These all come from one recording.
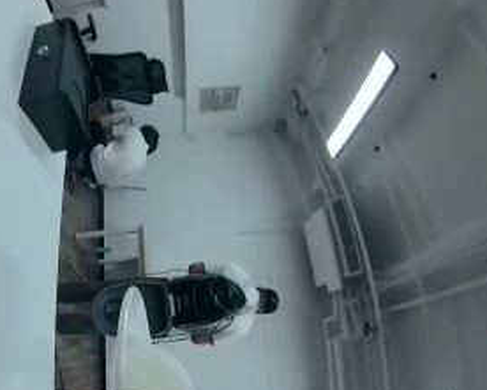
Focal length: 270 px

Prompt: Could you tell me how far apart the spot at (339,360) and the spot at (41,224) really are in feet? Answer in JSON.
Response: {"estimate_ft": 10.2}

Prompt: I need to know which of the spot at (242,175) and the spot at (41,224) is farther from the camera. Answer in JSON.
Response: {"estimate": "spot at (242,175)"}

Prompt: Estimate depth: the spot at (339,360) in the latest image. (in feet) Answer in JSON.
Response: {"estimate_ft": 8.5}

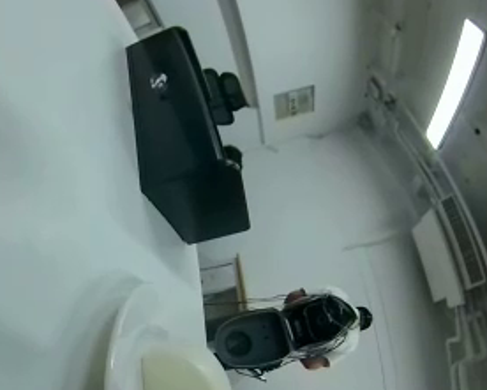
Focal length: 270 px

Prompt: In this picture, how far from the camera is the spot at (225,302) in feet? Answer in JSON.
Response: {"estimate_ft": 9.0}

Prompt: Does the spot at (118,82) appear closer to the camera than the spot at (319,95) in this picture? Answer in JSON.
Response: {"estimate": true}

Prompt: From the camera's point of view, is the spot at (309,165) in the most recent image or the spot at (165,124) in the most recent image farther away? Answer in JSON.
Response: {"estimate": "spot at (309,165) in the most recent image"}

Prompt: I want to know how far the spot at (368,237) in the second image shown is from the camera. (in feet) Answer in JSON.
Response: {"estimate_ft": 10.2}

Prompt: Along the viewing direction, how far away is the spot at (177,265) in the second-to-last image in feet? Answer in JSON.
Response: {"estimate_ft": 9.5}

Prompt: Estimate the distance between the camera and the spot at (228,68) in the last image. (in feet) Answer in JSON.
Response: {"estimate_ft": 9.3}

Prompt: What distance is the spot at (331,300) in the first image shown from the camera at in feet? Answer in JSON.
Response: {"estimate_ft": 10.5}

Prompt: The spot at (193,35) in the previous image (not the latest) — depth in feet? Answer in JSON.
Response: {"estimate_ft": 8.9}

